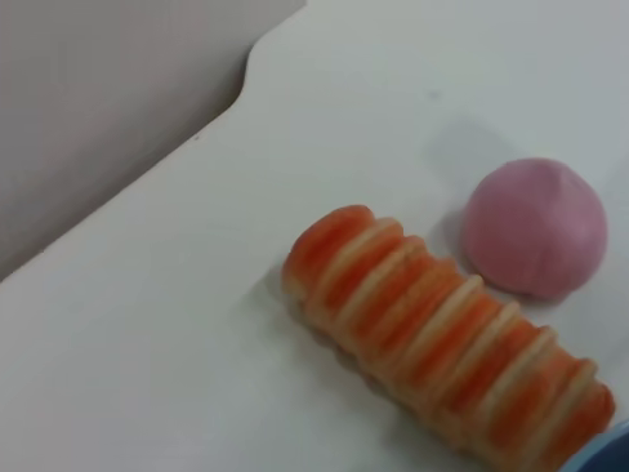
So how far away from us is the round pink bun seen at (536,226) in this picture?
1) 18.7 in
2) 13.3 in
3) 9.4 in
2) 13.3 in
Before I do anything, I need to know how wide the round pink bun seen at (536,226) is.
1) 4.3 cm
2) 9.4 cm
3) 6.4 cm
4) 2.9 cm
3) 6.4 cm
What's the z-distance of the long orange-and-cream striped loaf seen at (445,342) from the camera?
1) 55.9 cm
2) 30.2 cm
2) 30.2 cm
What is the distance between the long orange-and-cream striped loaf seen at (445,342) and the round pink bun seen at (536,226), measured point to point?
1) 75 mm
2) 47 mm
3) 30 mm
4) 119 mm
1) 75 mm
